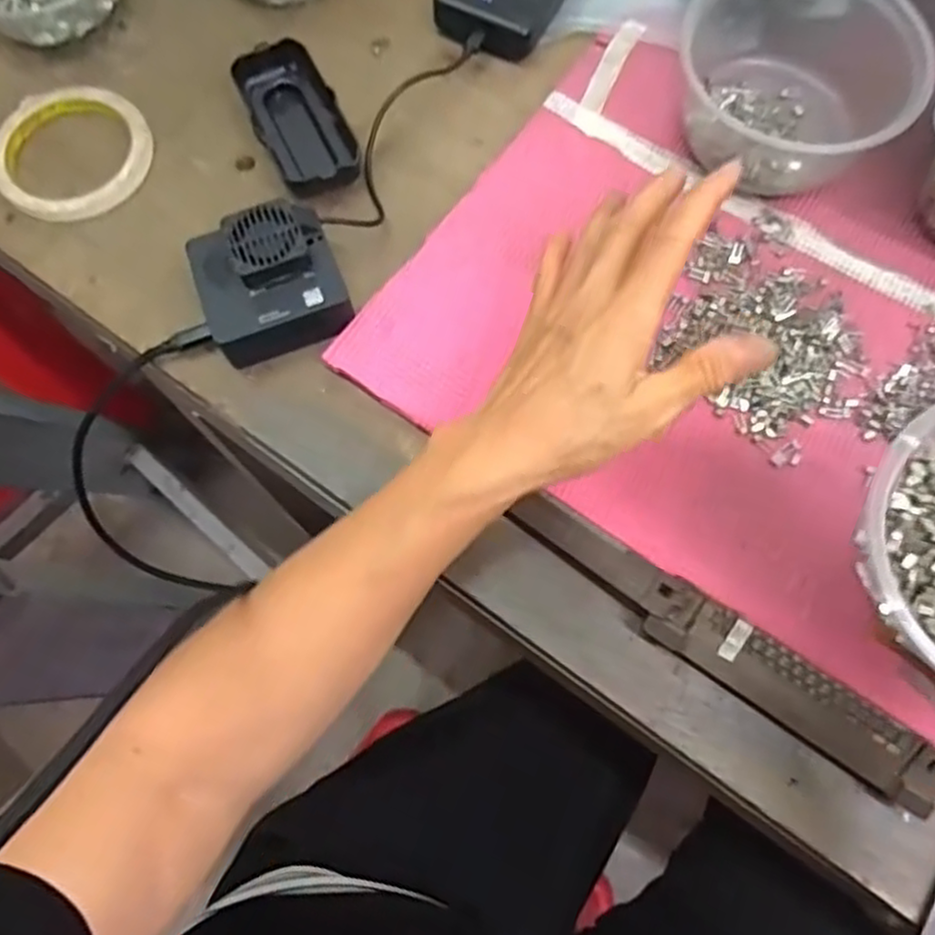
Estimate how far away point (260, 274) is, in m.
0.39
